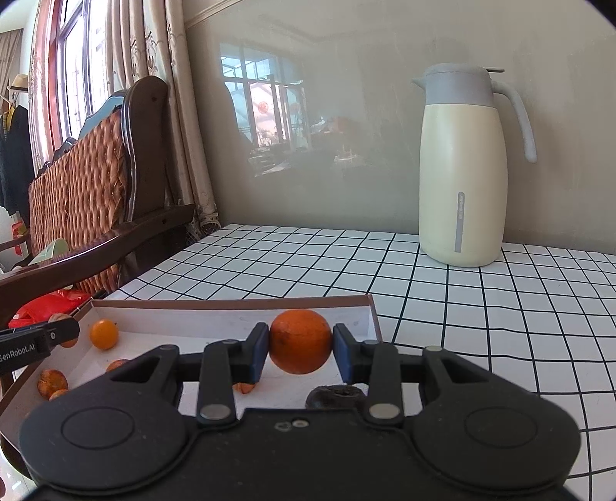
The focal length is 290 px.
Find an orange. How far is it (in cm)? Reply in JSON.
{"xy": [300, 334], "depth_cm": 13.0}
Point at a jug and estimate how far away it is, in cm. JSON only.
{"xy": [462, 155], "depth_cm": 29.3}
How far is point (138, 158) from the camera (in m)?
0.53
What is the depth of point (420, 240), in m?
0.40
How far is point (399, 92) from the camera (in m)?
0.41
